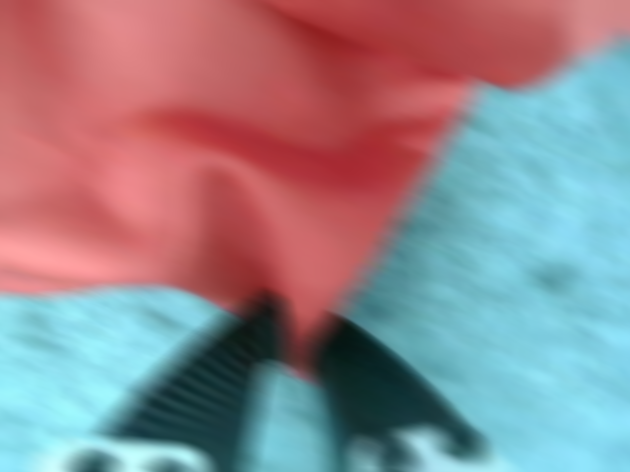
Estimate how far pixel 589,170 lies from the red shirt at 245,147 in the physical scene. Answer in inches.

4 inches

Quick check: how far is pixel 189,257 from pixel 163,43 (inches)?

2 inches

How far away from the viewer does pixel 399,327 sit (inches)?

6 inches

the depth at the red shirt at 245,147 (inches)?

5 inches

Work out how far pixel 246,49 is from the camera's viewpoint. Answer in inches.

5 inches

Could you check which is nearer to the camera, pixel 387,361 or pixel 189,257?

pixel 387,361

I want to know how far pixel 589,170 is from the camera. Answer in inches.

5 inches

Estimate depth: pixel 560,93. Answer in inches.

5 inches

